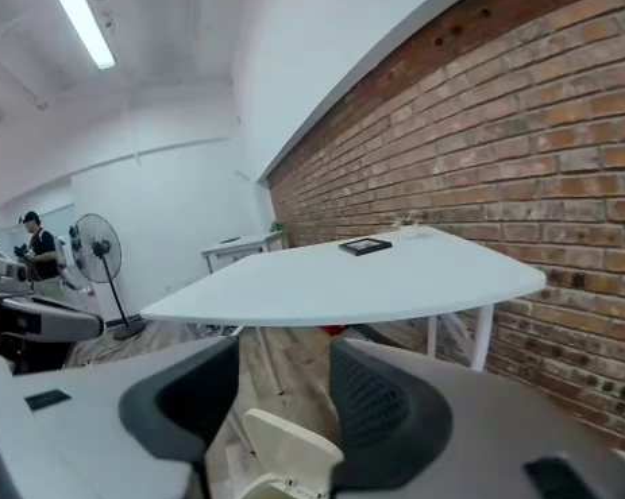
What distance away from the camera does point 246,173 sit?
2471 mm

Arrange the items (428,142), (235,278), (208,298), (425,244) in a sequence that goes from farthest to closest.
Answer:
1. (428,142)
2. (235,278)
3. (425,244)
4. (208,298)

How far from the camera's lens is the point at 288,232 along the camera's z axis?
7.506ft

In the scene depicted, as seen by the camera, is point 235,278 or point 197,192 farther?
point 197,192

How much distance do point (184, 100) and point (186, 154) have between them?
0.826m

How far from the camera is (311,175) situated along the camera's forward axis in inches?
57.97

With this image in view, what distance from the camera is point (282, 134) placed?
136.1cm

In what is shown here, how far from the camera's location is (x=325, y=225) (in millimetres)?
1485

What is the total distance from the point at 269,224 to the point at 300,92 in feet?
5.845

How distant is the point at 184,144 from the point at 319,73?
7.141ft

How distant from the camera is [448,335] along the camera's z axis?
0.760m

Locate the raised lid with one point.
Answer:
[289,447]

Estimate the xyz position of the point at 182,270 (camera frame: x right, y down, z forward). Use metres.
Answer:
(-1.629, 0.280, 2.226)

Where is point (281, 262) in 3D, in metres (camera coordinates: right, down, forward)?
(-0.103, 0.043, 0.663)

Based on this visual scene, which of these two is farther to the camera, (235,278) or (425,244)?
(235,278)

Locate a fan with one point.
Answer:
(100, 258)

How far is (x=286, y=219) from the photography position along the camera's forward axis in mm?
2224

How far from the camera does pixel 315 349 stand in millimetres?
1289

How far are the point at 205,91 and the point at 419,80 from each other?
289.1 centimetres
